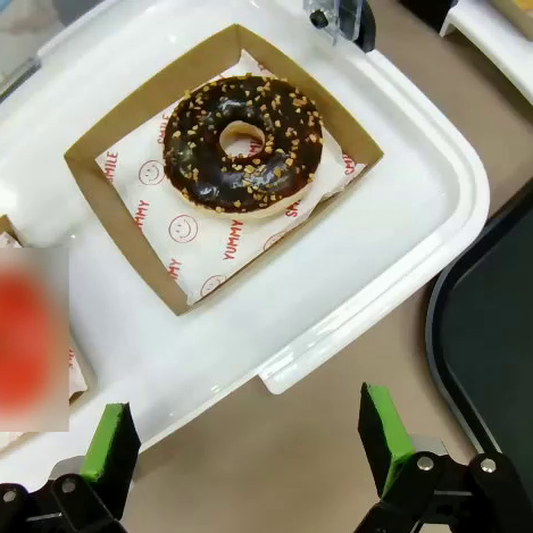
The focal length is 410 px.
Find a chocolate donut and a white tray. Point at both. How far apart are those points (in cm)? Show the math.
Chocolate donut: pixel (260, 107), depth ≈ 21.7 cm
White tray: pixel (293, 309), depth ≈ 23.2 cm
Gap across the image ≈ 11.6 cm
Depth gap = 23.2 - 21.7 = 1.5 cm
Distance = sqrt(gap across the image^2 + depth gap^2) = sqrt(11.6^2 + 1.5^2) = 11.7 cm
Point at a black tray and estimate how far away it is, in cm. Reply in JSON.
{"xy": [500, 318], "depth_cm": 20.9}
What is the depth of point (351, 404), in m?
0.22
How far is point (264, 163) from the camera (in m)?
0.21
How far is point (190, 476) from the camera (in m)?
0.23
